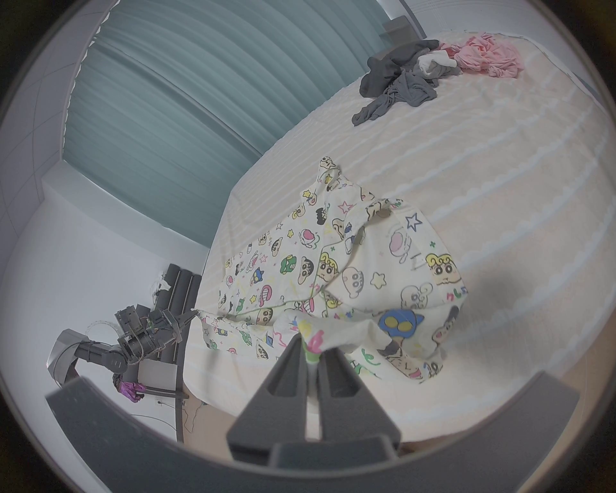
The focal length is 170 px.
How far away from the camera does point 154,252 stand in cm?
160.7

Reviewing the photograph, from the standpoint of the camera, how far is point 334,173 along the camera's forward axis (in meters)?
0.371

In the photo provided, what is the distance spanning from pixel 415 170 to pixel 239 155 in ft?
5.257

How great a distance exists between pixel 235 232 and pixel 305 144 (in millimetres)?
504

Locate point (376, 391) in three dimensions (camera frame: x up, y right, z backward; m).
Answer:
(-0.171, 0.081, -0.148)

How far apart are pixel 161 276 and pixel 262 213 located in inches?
81.01

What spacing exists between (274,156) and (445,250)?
100.3cm

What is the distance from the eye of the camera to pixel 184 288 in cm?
177.1

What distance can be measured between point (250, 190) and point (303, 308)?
83.0 centimetres

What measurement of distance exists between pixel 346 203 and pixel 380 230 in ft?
0.289

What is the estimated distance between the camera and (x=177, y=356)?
128.8cm

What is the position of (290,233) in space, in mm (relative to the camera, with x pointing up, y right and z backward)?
(32, -41, -410)

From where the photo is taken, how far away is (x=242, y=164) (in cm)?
147.7

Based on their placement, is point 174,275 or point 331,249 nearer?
point 331,249

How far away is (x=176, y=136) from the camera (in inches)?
43.41

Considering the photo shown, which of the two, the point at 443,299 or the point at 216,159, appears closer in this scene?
the point at 443,299

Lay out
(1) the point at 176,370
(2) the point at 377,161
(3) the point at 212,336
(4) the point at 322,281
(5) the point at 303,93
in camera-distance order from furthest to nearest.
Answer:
(1) the point at 176,370 → (5) the point at 303,93 → (3) the point at 212,336 → (2) the point at 377,161 → (4) the point at 322,281

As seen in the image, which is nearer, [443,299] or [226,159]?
[443,299]

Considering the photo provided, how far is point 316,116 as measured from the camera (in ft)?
2.691

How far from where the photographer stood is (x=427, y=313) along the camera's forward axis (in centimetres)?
13.1

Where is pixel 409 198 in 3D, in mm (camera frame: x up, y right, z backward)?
(79, 166, -238)

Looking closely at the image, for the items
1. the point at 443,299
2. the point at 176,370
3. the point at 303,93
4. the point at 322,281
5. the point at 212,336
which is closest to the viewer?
the point at 443,299

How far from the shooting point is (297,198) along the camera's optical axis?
479 millimetres
